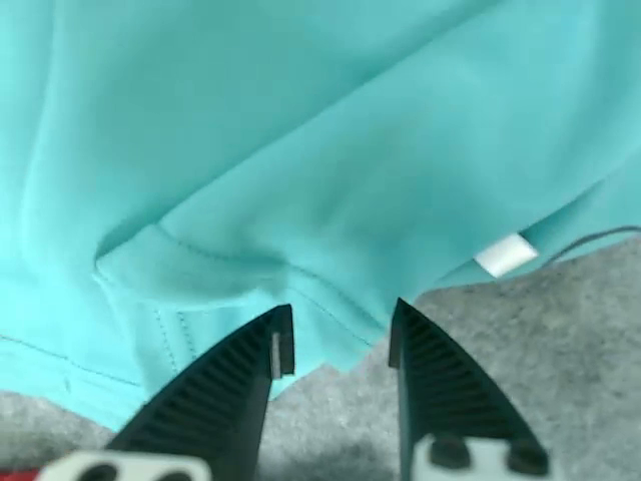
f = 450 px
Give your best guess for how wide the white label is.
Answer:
14mm
